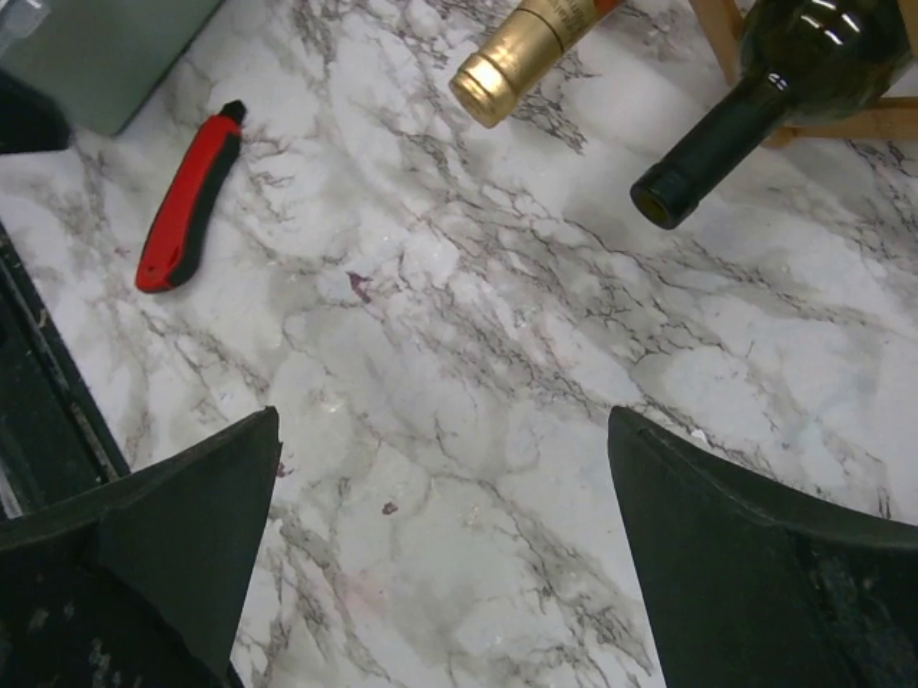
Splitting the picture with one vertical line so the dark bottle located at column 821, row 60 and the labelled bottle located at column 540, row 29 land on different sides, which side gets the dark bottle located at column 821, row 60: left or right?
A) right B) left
A
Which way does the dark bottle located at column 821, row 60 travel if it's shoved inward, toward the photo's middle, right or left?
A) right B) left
B
